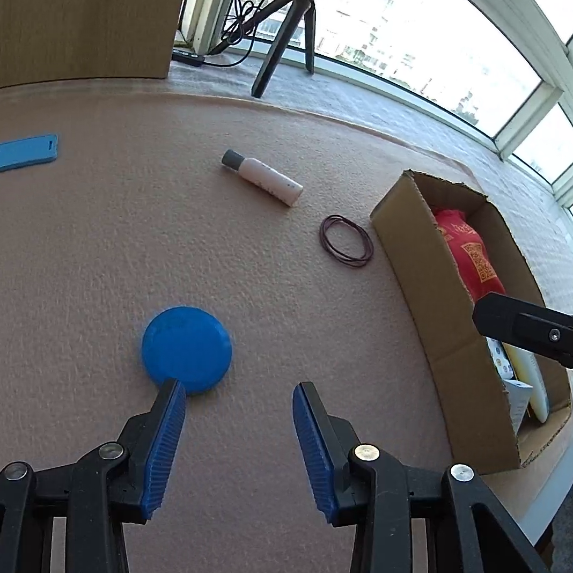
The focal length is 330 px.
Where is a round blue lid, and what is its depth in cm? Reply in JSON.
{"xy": [186, 350], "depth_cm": 17.3}
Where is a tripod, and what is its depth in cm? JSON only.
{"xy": [291, 26], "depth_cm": 30.2}
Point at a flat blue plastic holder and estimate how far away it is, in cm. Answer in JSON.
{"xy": [14, 153], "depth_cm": 21.2}
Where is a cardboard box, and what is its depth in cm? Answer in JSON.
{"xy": [414, 262], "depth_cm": 24.2}
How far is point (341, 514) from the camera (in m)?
0.065
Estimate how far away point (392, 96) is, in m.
0.526
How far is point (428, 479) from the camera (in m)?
0.068
